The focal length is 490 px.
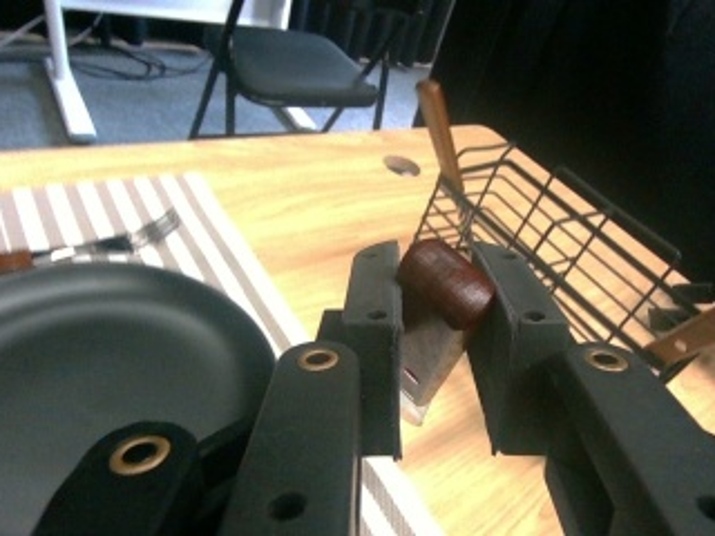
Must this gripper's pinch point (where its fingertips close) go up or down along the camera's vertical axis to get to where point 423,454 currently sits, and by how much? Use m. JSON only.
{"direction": "down", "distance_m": 0.118}

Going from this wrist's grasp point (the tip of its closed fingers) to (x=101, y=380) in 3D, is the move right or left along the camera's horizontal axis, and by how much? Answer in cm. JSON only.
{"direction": "left", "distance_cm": 16.9}

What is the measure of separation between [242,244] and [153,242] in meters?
0.071

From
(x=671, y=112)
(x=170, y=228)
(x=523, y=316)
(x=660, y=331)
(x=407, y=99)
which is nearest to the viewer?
(x=523, y=316)

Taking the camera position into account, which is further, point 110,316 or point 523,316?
point 110,316

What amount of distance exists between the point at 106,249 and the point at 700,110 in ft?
4.526

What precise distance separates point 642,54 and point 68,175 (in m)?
1.412

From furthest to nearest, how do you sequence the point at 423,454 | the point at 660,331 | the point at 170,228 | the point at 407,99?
the point at 407,99 → the point at 660,331 → the point at 170,228 → the point at 423,454

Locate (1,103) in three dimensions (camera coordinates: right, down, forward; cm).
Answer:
(-108.1, -50.0, 153.8)

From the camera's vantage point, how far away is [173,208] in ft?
1.400

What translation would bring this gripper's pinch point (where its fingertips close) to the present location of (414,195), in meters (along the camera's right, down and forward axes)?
(0.050, -0.092, 0.451)

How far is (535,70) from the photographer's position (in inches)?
61.76

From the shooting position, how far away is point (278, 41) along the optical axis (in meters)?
1.278

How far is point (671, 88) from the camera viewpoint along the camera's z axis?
121.9 cm

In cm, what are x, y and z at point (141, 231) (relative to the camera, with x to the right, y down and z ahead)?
(-17.5, -3.0, 40.6)

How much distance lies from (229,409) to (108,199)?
0.781 ft

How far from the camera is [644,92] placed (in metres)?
1.278

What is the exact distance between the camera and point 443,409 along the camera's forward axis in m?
0.353

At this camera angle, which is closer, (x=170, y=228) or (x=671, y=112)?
(x=170, y=228)

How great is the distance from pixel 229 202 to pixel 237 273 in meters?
0.098

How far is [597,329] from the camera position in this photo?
0.463 m

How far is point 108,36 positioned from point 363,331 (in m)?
2.309

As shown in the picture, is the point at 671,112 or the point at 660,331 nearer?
the point at 660,331

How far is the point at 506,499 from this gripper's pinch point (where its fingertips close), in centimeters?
26.0

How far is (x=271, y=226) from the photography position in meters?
0.458

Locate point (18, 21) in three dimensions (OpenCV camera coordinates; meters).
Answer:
(-1.209, -0.885, 1.810)

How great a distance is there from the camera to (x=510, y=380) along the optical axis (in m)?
0.077
